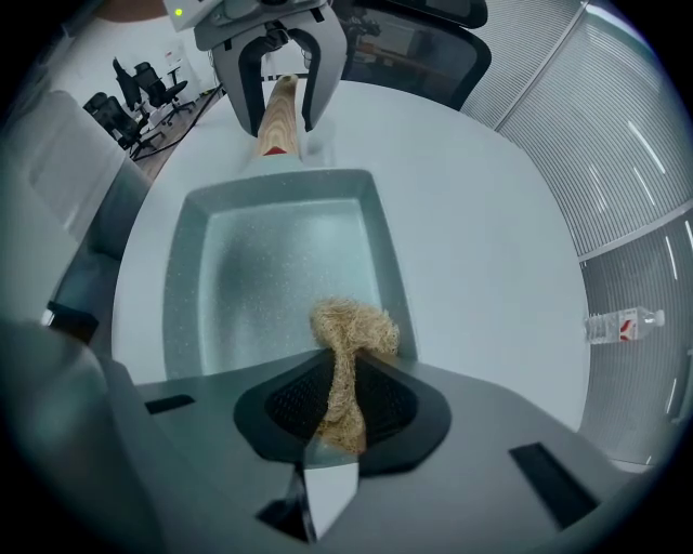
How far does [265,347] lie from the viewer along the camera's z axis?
0.105 meters

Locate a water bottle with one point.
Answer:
(622, 321)

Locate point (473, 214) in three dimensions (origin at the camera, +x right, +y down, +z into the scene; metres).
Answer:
(0.153, -0.072, 0.166)

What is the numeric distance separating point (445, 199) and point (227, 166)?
261 mm

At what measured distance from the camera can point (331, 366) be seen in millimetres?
100

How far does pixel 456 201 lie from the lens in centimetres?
16.8

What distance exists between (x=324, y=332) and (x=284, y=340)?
0.096 feet

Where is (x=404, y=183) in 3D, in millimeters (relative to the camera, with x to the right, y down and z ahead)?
(63, -102, 166)

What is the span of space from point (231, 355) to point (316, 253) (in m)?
0.103

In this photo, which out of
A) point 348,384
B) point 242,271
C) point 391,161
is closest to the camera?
point 348,384

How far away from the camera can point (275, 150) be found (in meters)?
0.111

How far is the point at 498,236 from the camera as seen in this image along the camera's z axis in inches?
6.39

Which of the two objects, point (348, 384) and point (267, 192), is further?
point (267, 192)

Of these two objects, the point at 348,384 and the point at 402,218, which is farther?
the point at 402,218

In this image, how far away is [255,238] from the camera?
0.419ft

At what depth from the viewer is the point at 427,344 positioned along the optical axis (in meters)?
0.117

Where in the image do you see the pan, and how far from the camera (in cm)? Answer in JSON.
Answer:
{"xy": [271, 271], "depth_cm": 12.2}

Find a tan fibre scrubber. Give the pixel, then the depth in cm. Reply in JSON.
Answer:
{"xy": [352, 329], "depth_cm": 11.2}

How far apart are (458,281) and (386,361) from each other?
4.23 inches

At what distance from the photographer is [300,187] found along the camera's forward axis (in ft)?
0.405
